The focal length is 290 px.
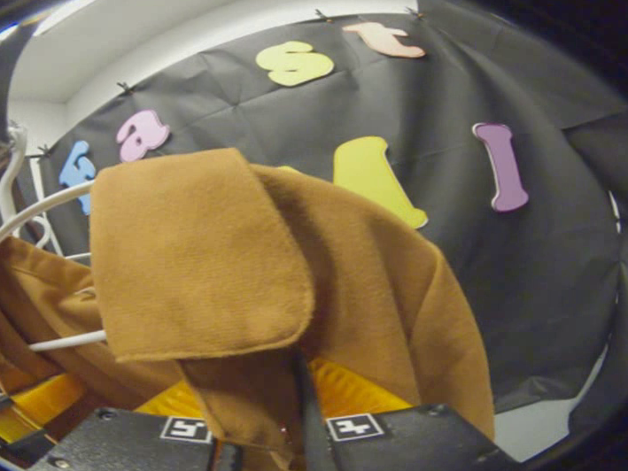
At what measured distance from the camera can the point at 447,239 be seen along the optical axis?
71.1 cm

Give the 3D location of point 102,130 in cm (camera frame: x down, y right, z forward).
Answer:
(-63.8, -95.7, 105.1)

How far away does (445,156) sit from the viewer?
67.8cm

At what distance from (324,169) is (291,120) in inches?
7.56

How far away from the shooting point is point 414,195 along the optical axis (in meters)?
0.717

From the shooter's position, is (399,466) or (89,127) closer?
(399,466)

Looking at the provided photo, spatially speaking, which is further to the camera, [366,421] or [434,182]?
[434,182]

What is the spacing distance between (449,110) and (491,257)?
0.445 m

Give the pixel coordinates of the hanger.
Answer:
(29,214)

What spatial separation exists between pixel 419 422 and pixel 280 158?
2.686 feet

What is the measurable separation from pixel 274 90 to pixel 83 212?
3.903 feet

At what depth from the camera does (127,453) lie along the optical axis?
4.2cm

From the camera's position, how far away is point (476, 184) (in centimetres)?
66.5

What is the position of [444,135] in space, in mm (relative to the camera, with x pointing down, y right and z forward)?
(-305, 347, 669)

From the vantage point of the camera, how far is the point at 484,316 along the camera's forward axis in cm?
71.8

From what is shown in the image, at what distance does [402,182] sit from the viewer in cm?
72.0

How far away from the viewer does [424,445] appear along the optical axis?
0.057 meters
